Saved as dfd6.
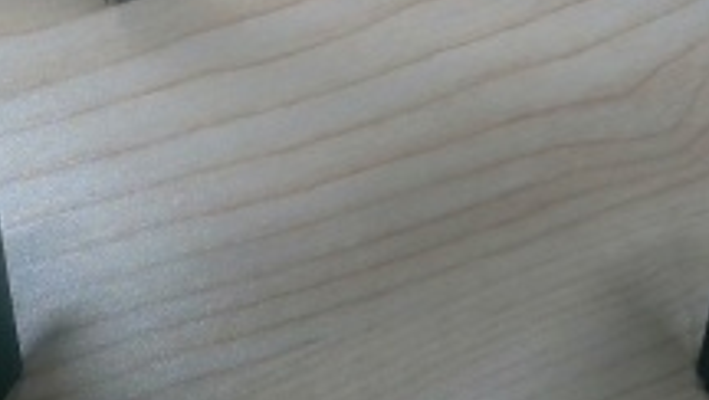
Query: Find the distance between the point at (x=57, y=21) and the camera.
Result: approximately 0.135m
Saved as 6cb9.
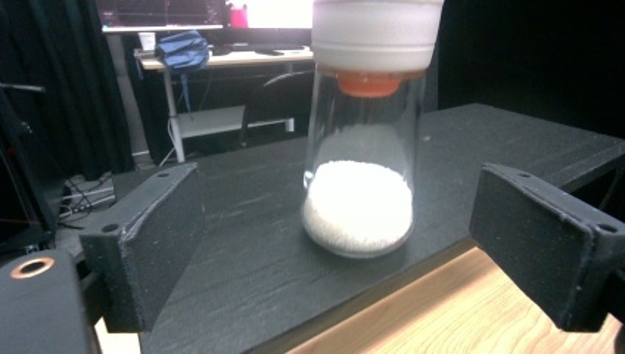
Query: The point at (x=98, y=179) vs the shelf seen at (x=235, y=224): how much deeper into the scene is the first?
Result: approximately 1.758m
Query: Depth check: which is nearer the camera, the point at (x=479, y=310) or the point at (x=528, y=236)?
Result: the point at (x=528, y=236)
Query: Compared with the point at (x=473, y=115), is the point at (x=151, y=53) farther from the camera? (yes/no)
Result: yes
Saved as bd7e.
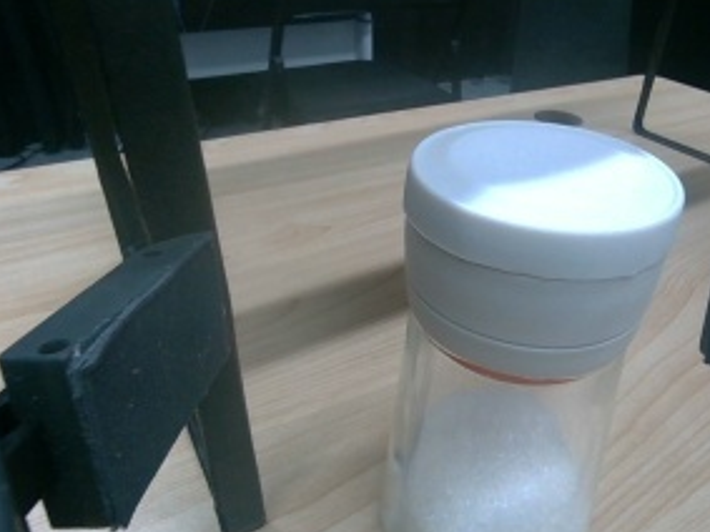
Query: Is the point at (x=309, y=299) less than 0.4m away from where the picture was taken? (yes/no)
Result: yes
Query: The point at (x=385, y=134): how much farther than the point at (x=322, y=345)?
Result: approximately 0.235m
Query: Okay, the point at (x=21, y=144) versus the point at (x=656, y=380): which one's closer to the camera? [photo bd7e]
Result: the point at (x=656, y=380)
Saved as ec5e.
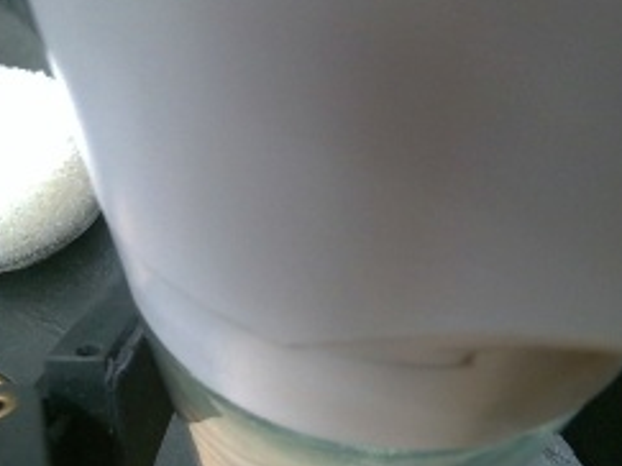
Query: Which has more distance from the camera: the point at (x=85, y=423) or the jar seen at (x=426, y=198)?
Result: the point at (x=85, y=423)
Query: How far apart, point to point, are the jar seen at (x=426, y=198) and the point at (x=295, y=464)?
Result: approximately 0.044m
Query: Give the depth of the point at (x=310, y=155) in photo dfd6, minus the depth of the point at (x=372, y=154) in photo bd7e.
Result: -0.356m
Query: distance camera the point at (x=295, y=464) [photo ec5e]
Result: approximately 0.070m
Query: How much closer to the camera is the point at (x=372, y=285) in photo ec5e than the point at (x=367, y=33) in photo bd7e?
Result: 1.576m
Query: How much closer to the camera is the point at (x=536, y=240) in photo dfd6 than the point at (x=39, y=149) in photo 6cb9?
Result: 1.335m
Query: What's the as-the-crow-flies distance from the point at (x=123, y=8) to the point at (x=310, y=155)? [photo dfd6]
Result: approximately 0.049m
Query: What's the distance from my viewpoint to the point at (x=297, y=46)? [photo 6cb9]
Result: approximately 1.824m
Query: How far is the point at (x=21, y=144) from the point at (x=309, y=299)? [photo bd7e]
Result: approximately 2.047m
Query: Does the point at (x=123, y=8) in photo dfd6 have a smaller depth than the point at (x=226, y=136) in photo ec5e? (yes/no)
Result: no
